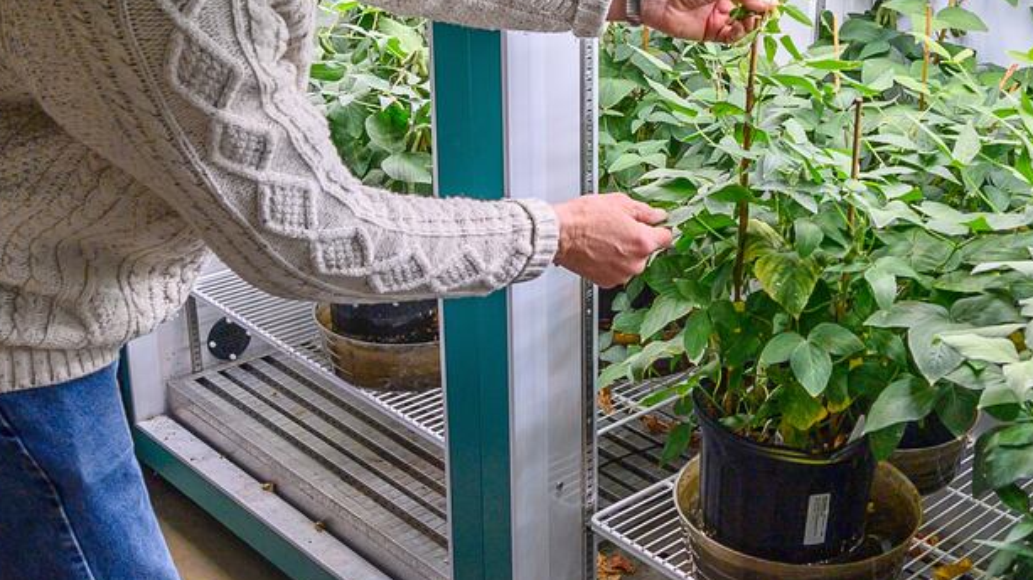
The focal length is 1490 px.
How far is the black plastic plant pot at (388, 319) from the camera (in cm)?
246.5
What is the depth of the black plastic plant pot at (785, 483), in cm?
175.7
